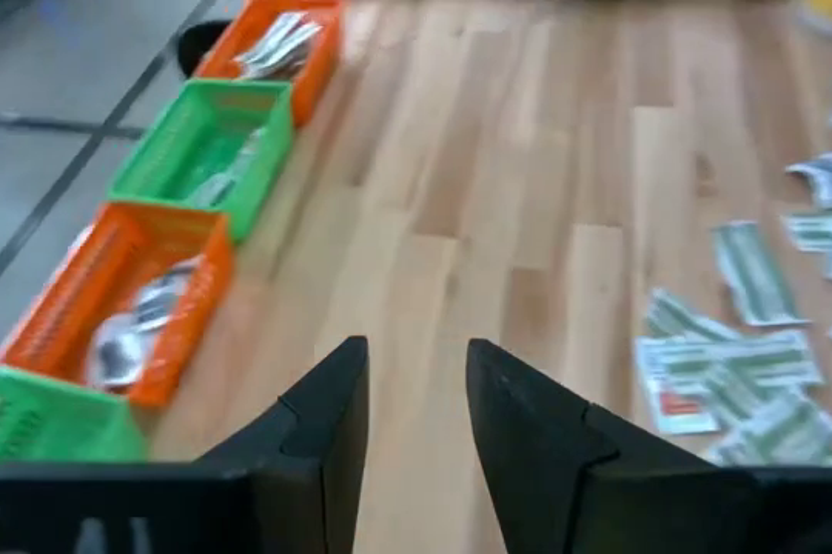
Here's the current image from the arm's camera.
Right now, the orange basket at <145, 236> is 38cm from the gripper tips.
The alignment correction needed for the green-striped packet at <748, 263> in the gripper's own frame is 25cm to the right and 5cm down.
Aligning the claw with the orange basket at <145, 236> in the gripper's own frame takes 21cm to the left and 5cm down.
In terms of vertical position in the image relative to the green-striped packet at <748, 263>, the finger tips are further down.
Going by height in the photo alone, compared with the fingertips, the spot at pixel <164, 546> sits lower.
